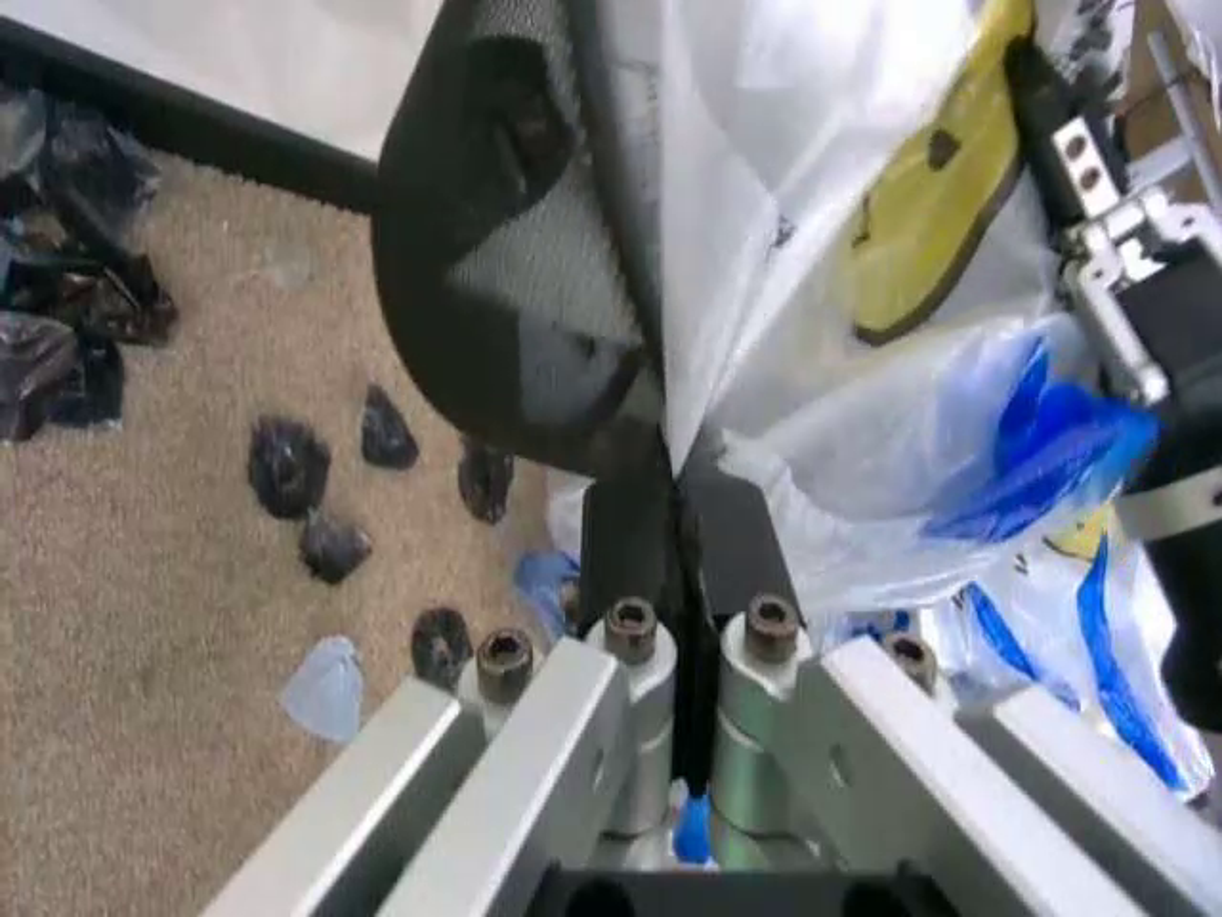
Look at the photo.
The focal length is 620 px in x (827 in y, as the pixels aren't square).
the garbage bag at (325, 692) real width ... 2.0 inches
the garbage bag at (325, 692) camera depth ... 16.8 inches
